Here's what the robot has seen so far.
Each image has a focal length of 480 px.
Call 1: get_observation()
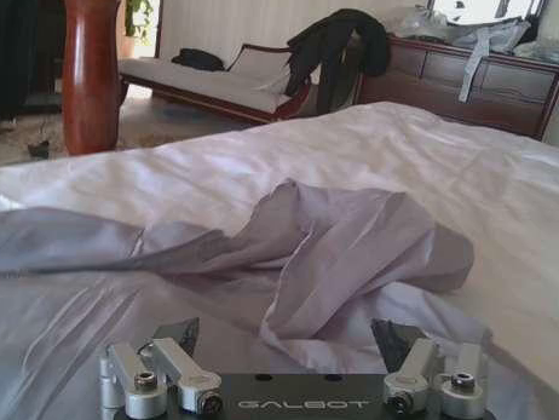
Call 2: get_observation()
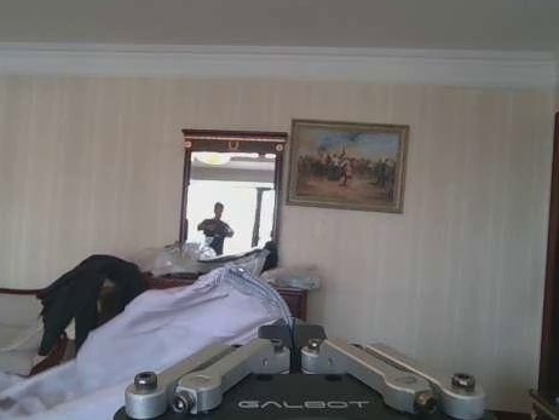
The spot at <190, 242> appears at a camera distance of 338cm.
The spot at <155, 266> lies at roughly 301cm from the camera.
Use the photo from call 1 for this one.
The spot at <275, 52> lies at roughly 387cm from the camera.
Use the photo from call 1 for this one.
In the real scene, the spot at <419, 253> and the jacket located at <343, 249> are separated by 6cm, point to point.
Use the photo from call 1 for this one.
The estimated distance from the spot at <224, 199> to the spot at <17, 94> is 284cm.
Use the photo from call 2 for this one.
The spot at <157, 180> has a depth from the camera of 348cm.
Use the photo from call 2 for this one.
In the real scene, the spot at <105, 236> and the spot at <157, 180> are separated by 59cm, point to point.
